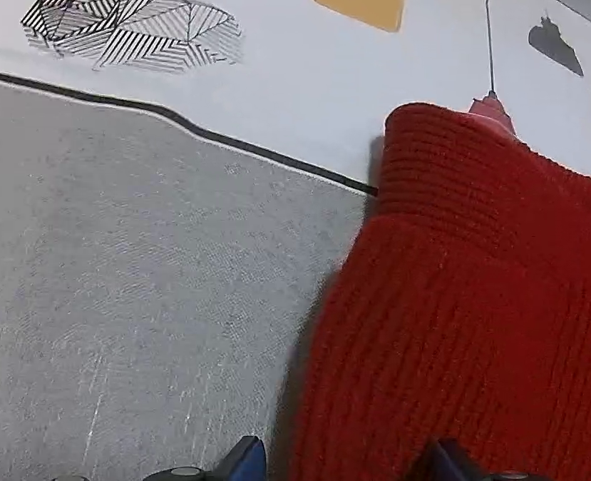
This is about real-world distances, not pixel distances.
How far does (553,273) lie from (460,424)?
8.1 cm

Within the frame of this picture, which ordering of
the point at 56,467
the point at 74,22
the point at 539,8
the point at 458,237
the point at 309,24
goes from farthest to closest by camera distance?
the point at 539,8 > the point at 309,24 > the point at 74,22 > the point at 458,237 > the point at 56,467

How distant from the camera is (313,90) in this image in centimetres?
26.6

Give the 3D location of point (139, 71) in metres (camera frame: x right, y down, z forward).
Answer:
(-0.076, -0.083, 0.241)

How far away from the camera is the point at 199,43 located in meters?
0.259

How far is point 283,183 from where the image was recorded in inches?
9.22

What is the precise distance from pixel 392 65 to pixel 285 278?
155 millimetres

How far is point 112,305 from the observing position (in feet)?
0.618

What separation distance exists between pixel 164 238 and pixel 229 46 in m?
0.117

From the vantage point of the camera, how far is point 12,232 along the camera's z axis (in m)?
0.189

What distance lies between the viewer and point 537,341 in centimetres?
17.9

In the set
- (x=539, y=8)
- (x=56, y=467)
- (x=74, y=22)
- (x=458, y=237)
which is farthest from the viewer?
(x=539, y=8)

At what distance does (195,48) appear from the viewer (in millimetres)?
257

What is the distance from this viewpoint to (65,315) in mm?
181

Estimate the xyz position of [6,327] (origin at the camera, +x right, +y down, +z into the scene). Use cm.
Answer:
(-10.7, 2.8, 17.3)

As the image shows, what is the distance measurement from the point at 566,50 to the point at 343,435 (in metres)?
0.386

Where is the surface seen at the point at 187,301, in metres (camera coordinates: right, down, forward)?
(-0.041, 0.022, 0.197)

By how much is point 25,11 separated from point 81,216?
5.37 inches

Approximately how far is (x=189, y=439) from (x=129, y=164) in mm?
115

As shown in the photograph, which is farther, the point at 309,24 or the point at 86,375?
the point at 309,24

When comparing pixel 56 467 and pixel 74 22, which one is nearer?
pixel 56 467

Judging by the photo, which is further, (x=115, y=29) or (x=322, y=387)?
(x=115, y=29)

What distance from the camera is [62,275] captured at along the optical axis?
188mm
